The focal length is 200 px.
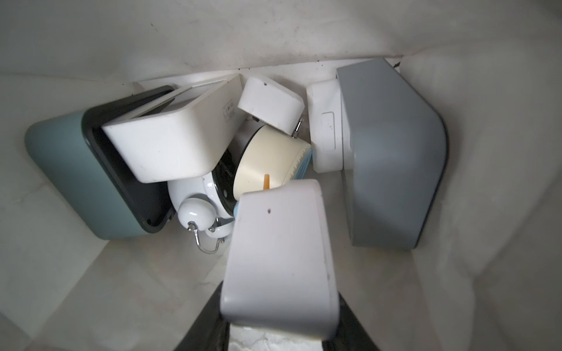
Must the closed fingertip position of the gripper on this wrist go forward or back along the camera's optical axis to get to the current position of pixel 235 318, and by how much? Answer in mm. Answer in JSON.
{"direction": "back", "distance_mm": 28}

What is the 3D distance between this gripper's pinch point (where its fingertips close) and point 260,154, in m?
0.104

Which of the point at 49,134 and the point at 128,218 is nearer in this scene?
the point at 49,134

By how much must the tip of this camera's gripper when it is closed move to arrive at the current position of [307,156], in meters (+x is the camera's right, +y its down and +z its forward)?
(0.030, -0.068, 0.087)

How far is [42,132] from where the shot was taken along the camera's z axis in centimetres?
12.3

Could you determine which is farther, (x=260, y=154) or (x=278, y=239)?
(x=260, y=154)

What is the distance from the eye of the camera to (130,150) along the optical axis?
0.428 feet

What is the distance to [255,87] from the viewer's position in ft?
0.519

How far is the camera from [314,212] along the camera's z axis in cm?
8.6

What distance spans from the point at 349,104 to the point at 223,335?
0.418ft

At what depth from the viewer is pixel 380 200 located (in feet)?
0.399

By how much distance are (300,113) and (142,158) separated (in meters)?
0.122

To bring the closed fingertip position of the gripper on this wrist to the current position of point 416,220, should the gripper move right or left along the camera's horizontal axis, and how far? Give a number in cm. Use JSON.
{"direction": "right", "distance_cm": 9.0}

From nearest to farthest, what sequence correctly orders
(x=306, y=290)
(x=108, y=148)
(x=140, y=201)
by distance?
(x=306, y=290), (x=108, y=148), (x=140, y=201)

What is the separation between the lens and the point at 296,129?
178mm

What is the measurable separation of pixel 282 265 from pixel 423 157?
3.49 inches

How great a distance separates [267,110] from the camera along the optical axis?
0.162 meters

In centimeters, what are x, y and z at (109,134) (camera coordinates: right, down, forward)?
(-10.6, -2.5, 12.7)

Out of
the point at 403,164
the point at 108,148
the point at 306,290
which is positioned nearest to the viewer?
the point at 306,290

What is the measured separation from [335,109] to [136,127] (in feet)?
0.490

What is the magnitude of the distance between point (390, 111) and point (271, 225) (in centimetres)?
8.9

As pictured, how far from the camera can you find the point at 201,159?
0.451ft

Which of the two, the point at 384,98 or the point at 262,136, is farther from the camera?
the point at 262,136

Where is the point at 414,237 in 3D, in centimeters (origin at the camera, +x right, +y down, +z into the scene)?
(9.6, 3.8, 13.4)

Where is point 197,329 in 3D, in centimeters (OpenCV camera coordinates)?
(-2.6, 4.7, 6.5)

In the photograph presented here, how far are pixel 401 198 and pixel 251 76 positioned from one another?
0.442 feet

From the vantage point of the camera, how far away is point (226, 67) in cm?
19.4
